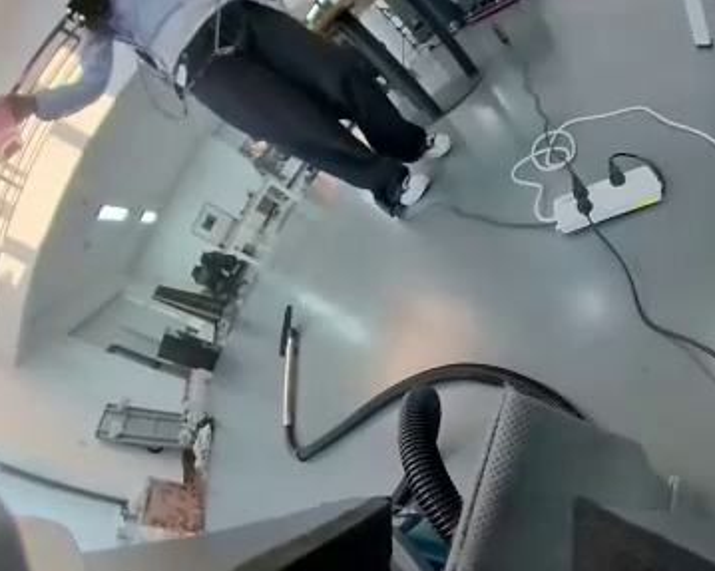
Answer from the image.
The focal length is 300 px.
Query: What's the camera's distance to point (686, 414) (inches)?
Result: 8.3 in.
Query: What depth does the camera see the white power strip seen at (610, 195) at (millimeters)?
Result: 449 mm.
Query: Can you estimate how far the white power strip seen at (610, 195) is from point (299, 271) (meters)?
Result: 1.806 m.
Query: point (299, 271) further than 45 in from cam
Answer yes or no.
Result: Yes.
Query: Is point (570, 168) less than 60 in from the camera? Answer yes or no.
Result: Yes.
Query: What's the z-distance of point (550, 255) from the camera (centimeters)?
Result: 53.9 cm.
